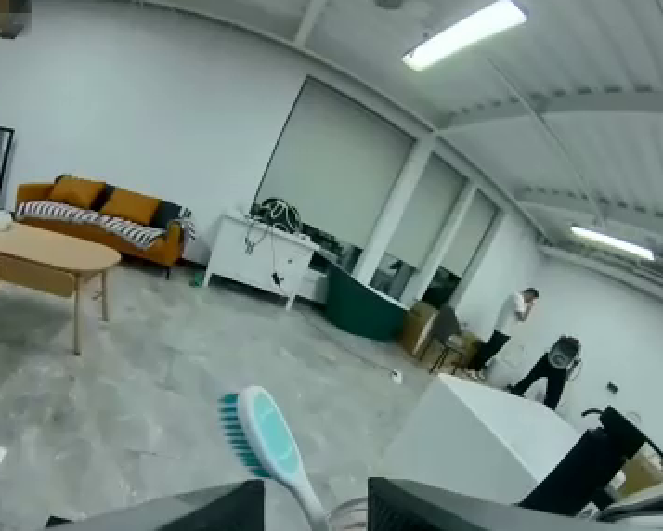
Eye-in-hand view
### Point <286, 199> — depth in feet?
The camera depth at point <286, 199> is 11.5 feet.

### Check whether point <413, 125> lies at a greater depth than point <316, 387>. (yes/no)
yes

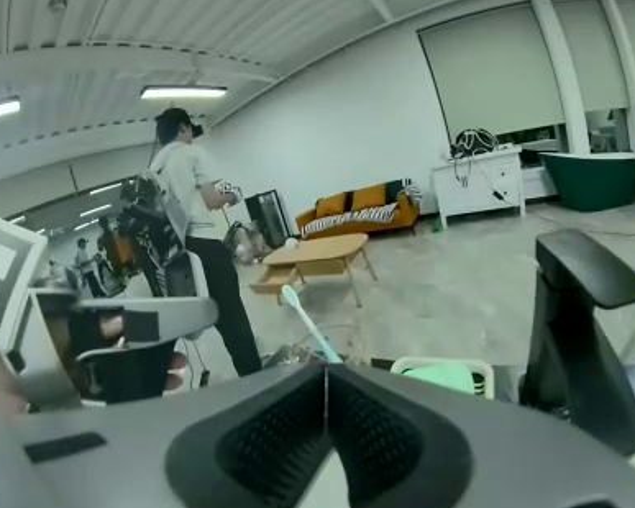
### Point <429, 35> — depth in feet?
The camera depth at point <429, 35> is 8.0 feet.

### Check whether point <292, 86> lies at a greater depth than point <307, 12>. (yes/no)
yes

